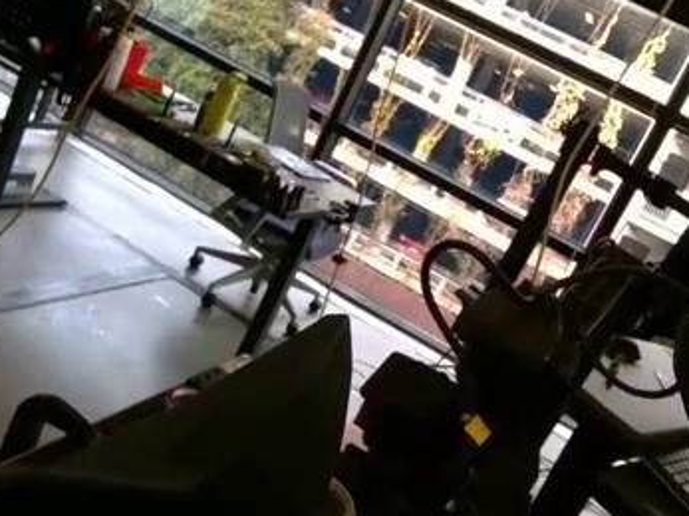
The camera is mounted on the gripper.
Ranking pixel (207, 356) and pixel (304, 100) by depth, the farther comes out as pixel (304, 100).
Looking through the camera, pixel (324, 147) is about 11.6 feet away.
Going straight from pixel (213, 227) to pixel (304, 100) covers 3.4 feet.
